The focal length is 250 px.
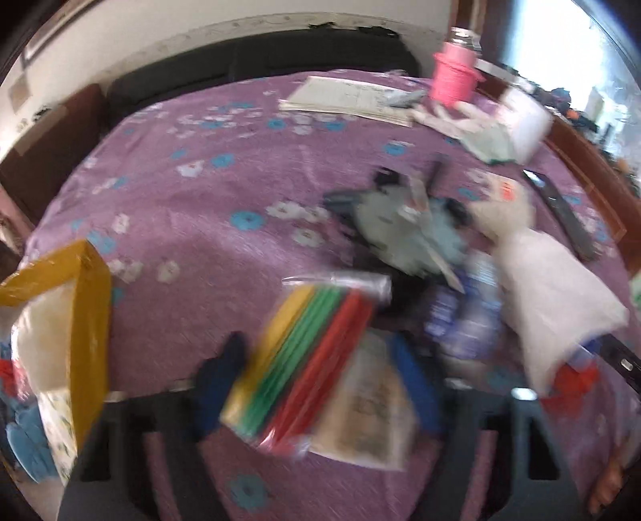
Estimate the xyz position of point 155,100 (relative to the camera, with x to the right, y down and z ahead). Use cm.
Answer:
(-88.9, -91.5, 87.5)

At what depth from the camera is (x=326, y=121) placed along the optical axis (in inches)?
10.84

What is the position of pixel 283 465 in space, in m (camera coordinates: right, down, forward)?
(-0.018, 0.098, 0.094)

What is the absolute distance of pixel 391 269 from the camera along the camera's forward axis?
103 mm

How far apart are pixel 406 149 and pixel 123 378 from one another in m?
0.333

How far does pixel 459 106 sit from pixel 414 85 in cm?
20.2

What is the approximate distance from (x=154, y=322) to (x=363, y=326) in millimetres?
130

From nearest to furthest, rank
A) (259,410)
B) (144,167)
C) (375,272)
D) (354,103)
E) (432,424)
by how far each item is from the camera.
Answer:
(432,424)
(259,410)
(375,272)
(144,167)
(354,103)

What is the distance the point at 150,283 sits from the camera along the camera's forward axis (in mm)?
147

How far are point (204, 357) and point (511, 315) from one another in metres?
0.186

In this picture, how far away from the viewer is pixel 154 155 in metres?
0.247

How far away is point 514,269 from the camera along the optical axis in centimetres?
11.8

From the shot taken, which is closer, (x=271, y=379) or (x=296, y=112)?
(x=271, y=379)

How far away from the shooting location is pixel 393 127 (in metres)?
0.276

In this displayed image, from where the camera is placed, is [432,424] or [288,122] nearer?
[432,424]

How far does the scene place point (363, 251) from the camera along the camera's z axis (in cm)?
11.2

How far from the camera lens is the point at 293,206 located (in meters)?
0.183
